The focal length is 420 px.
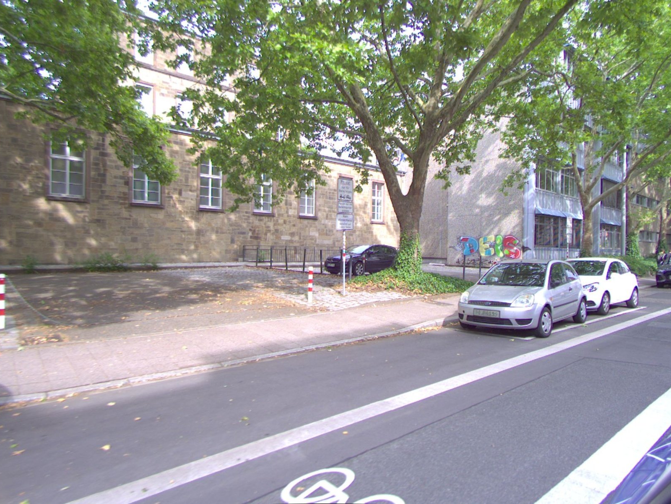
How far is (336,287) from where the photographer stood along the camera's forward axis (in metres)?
13.2

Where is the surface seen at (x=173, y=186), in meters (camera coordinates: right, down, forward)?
(-8.91, -3.45, 22.63)

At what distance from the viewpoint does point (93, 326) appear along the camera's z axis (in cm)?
734

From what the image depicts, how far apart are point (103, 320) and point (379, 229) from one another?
27.1 meters

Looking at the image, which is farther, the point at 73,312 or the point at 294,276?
the point at 294,276

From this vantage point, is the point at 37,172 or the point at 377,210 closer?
the point at 37,172

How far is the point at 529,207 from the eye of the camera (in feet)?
91.6

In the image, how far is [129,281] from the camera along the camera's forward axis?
14.1 meters

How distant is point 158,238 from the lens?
22.2 meters

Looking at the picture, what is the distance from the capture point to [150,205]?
21825 mm

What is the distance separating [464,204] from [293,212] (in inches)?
510

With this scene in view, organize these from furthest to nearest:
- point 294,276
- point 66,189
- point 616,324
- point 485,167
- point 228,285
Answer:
point 485,167 → point 66,189 → point 294,276 → point 228,285 → point 616,324

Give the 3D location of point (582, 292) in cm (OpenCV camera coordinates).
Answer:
(556, 88, 952)

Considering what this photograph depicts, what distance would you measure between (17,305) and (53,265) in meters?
10.1

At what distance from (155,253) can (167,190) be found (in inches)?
132

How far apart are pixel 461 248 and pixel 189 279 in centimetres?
2184

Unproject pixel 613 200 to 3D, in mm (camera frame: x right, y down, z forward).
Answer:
(24826, -4416, 37716)

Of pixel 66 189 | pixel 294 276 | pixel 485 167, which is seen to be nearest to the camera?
pixel 294 276

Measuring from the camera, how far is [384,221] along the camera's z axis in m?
34.0

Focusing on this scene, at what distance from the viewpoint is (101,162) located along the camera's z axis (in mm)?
20296

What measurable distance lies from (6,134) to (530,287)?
70.0 feet

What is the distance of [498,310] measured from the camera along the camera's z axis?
25.8ft

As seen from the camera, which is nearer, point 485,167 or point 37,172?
point 37,172
